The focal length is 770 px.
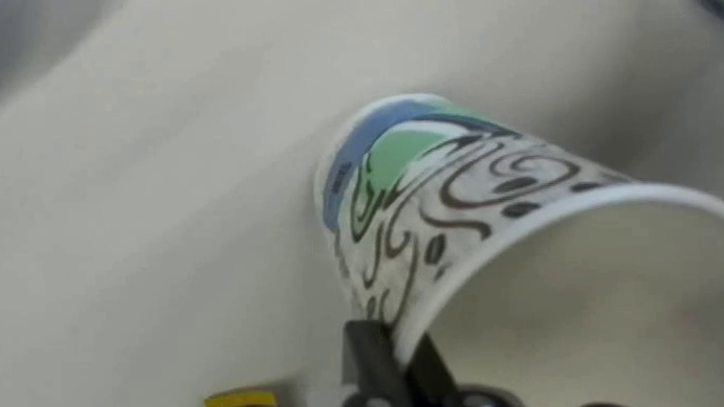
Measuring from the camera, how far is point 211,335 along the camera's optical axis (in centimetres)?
27.5

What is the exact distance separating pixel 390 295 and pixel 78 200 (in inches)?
5.07

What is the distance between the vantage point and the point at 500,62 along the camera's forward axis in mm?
265

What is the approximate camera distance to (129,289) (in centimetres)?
26.1

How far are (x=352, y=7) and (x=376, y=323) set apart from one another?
11.9 centimetres

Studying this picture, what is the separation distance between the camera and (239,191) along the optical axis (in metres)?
0.259

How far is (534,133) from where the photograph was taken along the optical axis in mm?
278

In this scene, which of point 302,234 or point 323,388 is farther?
point 323,388

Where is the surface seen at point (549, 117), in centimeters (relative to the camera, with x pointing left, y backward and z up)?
(-6.2, -27.7, 2.8)

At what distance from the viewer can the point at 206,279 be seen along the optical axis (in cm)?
26.7

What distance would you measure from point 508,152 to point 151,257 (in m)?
0.135

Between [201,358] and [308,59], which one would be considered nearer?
[308,59]

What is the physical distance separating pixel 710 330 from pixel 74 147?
185 mm

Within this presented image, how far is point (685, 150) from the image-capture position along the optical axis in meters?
0.295

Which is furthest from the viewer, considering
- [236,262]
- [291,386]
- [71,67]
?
[291,386]

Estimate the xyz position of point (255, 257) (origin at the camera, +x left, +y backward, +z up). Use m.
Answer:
(0.038, -0.269, -0.019)

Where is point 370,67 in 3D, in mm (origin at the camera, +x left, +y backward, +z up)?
(-2, -255, 43)

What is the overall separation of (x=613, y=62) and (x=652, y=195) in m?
0.132

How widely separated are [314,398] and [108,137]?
0.128 meters

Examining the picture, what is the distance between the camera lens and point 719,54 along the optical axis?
0.932 feet

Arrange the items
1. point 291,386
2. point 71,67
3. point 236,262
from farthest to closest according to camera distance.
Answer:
point 291,386 > point 236,262 > point 71,67

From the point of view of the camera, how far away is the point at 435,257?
0.157 m
